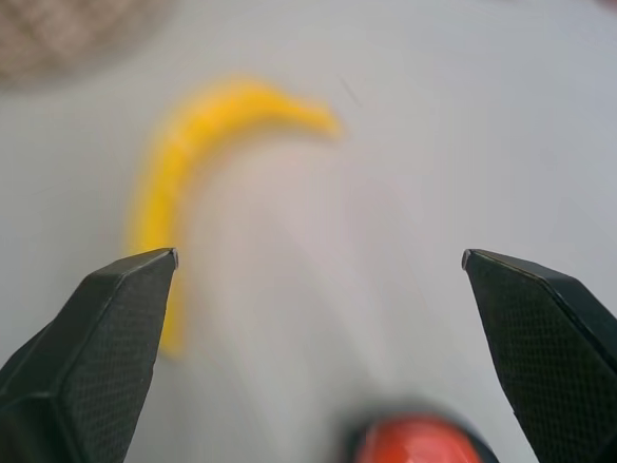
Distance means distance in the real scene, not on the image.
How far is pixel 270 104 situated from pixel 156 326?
15.9 centimetres

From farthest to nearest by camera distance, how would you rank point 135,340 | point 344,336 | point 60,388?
point 344,336 > point 135,340 > point 60,388

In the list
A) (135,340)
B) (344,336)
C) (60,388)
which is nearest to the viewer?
(60,388)

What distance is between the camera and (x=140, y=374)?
76 mm

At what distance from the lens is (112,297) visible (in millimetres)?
67

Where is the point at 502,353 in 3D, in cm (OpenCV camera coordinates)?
(3.9, 2.5, 8.6)

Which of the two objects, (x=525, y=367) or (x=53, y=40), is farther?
(x=53, y=40)

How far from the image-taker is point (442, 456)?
142 millimetres

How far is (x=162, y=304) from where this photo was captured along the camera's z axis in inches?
3.59

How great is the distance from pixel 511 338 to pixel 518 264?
15mm

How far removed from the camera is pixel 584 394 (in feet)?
0.208

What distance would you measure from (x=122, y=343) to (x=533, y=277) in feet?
0.238

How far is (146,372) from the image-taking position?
8.0 cm

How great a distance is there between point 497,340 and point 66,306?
0.269 feet

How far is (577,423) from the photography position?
0.212 ft

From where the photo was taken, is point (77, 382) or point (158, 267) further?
point (158, 267)

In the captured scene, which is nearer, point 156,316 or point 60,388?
point 60,388

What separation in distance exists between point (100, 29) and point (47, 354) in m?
0.240

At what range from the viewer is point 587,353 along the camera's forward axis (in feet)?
0.206

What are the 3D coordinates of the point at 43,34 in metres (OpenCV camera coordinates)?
(-0.144, -0.107, 0.218)

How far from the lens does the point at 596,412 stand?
0.201ft

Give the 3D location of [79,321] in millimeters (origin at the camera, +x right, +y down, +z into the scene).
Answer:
(-35, 14, 62)

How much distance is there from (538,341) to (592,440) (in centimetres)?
1.6
